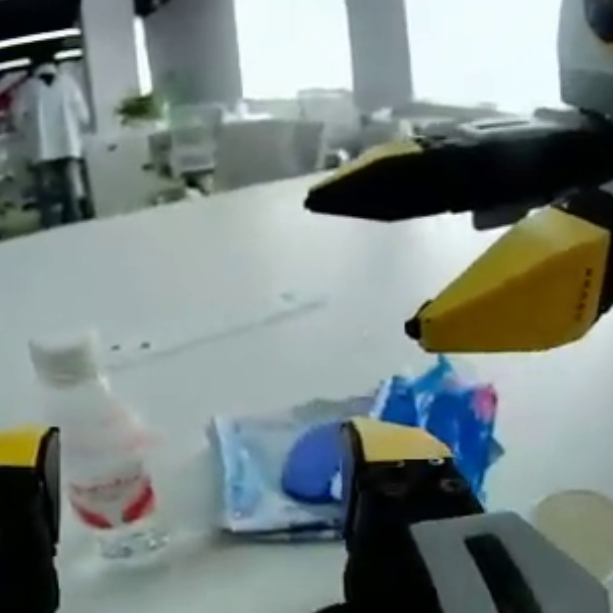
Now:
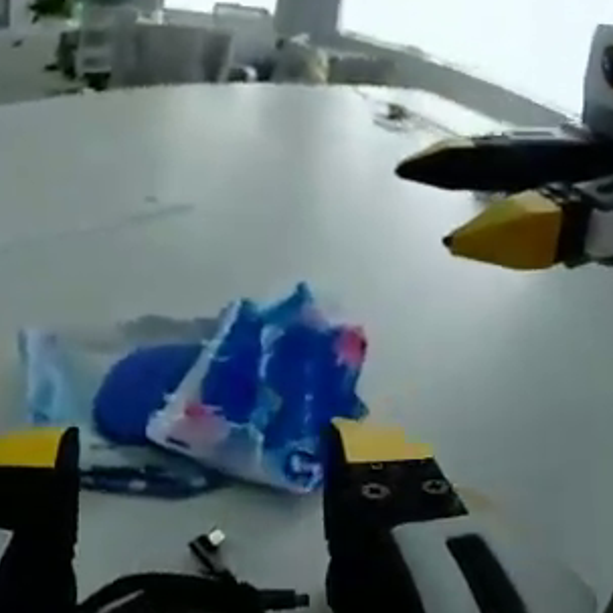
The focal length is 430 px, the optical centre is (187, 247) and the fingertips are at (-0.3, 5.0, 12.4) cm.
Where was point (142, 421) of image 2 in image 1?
[325, 485]
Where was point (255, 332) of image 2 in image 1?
[410, 401]
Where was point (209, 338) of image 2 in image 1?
[369, 412]
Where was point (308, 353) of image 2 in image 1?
[452, 413]
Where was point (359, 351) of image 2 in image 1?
[491, 405]
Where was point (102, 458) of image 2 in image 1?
[295, 517]
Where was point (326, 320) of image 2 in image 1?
[463, 383]
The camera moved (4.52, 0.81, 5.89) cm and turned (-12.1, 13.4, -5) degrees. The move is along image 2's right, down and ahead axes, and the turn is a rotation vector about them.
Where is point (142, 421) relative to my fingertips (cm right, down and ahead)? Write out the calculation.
In image 1: (325, 485)
Lens distortion: too large to triangulate
Depth: about 24.1 cm
Right of the camera: about -2.7 cm
Down from the camera: about 10.4 cm
From the fingertips = (right, down, depth) - fingertips = (-2.7, 10.4, 24.1) - (-0.3, 5.0, 12.4) = (-2.4, 5.4, 11.7) cm
Is that point where the fingertips would close? no
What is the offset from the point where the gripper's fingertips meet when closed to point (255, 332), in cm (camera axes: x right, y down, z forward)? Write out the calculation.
In image 1: (410, 401)
Lens distortion: too large to triangulate
Depth: about 28.8 cm
Right of the camera: about 4.7 cm
Down from the camera: about 5.8 cm
From the fingertips = (right, down, depth) - fingertips = (4.7, 5.8, 28.8) - (-0.3, 5.0, 12.4) = (5.0, 0.8, 16.4) cm
Is that point where the fingertips would close? no
